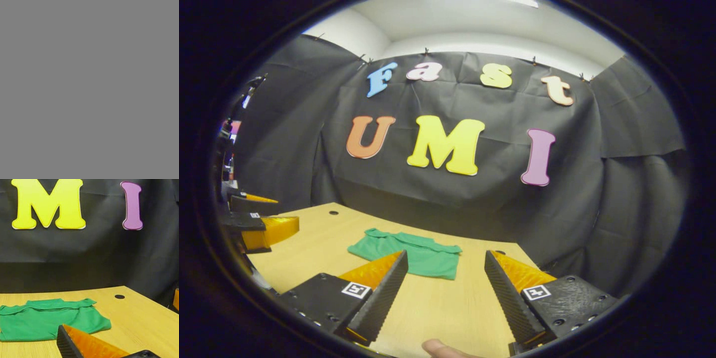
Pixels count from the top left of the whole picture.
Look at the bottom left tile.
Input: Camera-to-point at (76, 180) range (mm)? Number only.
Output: 692
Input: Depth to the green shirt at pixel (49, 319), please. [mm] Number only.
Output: 498
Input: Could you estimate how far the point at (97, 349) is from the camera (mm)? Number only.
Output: 112
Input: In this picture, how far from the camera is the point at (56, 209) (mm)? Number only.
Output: 679
